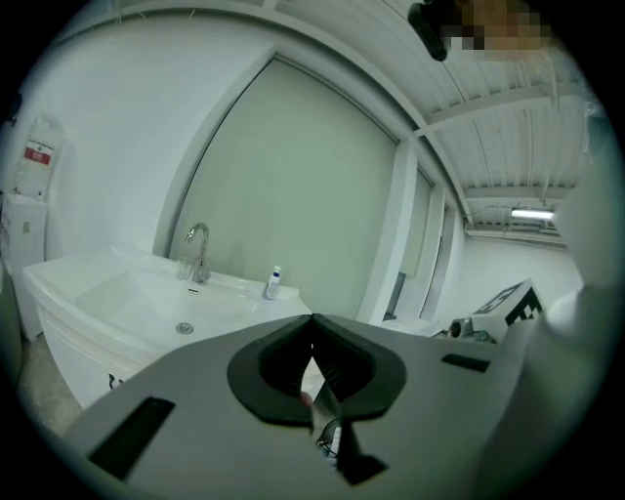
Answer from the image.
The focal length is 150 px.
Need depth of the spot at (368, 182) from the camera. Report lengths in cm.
121.3

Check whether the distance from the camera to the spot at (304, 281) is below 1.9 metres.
yes

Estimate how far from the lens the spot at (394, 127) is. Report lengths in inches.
47.6

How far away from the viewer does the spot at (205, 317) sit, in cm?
49.7

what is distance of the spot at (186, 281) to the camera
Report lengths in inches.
19.9

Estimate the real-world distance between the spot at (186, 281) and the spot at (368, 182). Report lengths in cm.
146.3

